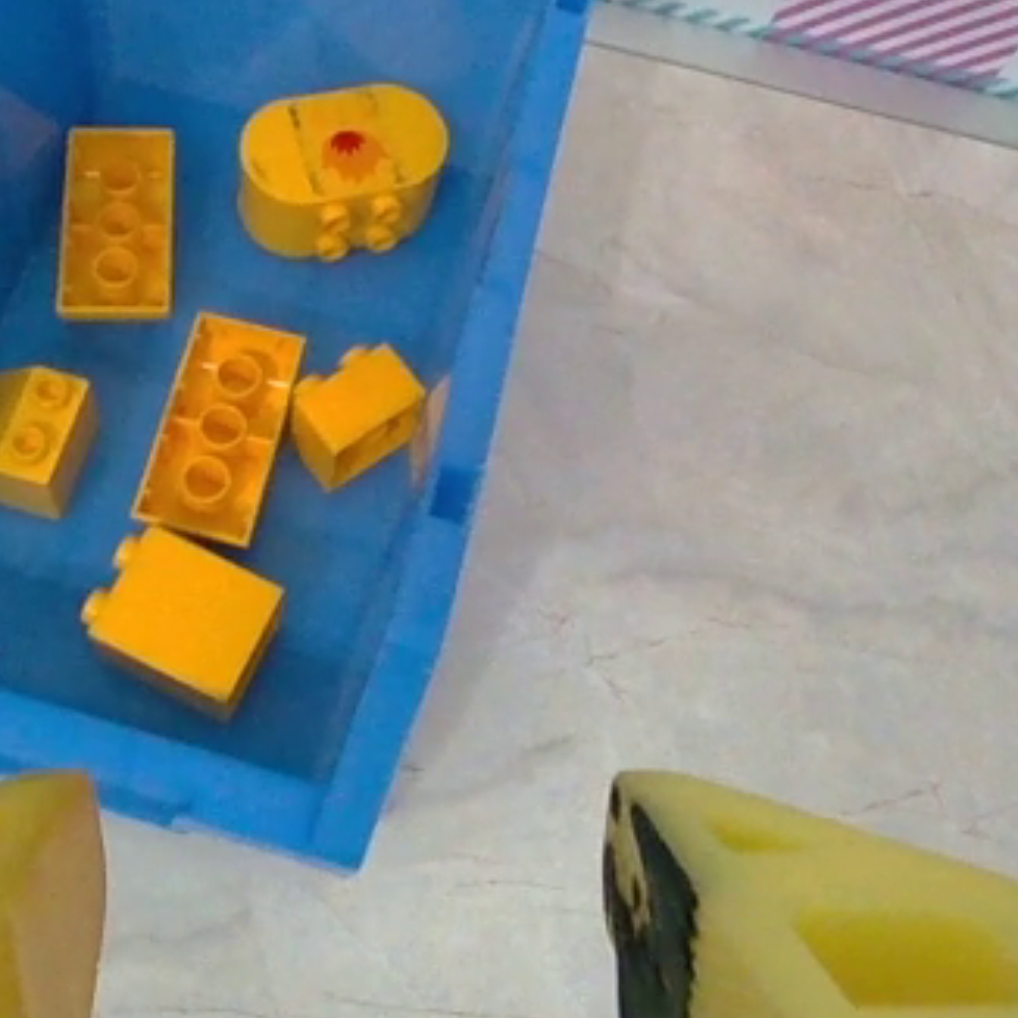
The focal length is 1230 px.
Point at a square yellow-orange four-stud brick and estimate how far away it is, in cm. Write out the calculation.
Position in the image: (26, 438)
Edges: (3, 500), (52, 369)
Size in pixels = √((52 − 3)² + (500 − 369)²) = 140 px
Real size ≈ 3.7 cm
Distance from the camera = focal length × real size ÷ size in pixels = 1230 × 3.7 ÷ 140 = 32.5 cm
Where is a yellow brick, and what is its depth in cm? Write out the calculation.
Position in the image: (185, 616)
Edges: (116, 582), (260, 658)
Size in pixels = √((260 − 116)² + (658 − 582)²) = 163 px
Real size ≈ 4.0 cm
Distance from the camera = focal length × real size ÷ size in pixels = 1230 × 4.0 ÷ 163 = 30.2 cm
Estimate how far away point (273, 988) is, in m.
0.299
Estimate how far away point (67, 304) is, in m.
0.352
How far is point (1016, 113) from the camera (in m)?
0.460
